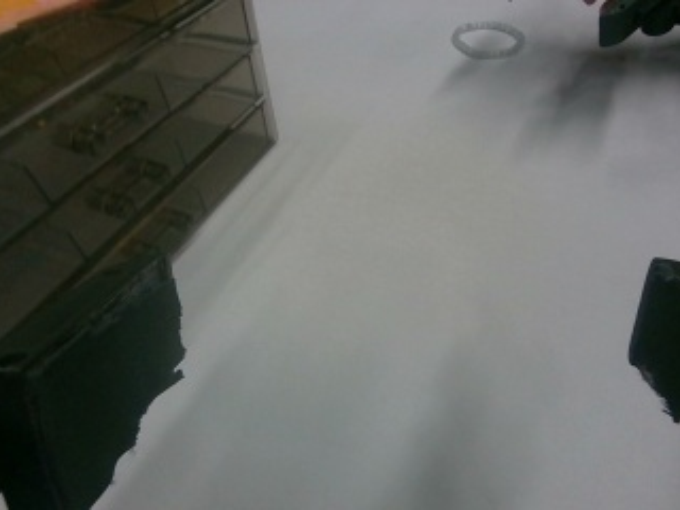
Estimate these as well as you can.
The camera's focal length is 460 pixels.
Operator: Is the box at (71, 139) at a shallower depth than the surface at (534, 266)?
Robot: Yes
Operator: Please report the distance between the lens and the surface at (375, 117).
Robot: 33.9 cm
Operator: Judging from the image, how far is the box at (71, 139) from the surface at (222, 83)?
Robot: 9.6 cm
Operator: From this vantage point, how far off is the surface at (468, 294)?
Robot: 23.1 cm
